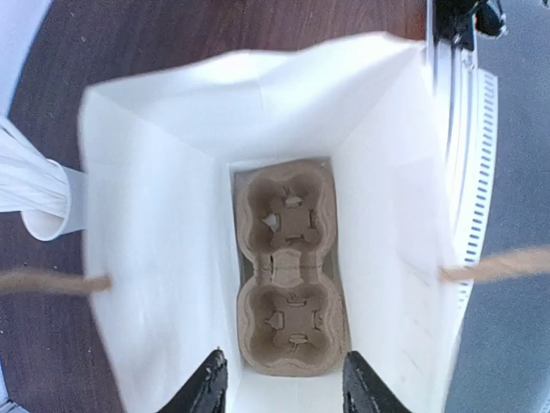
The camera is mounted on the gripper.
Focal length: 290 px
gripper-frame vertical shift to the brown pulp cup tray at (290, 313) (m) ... down: 0.135
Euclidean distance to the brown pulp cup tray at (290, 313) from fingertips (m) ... 0.217
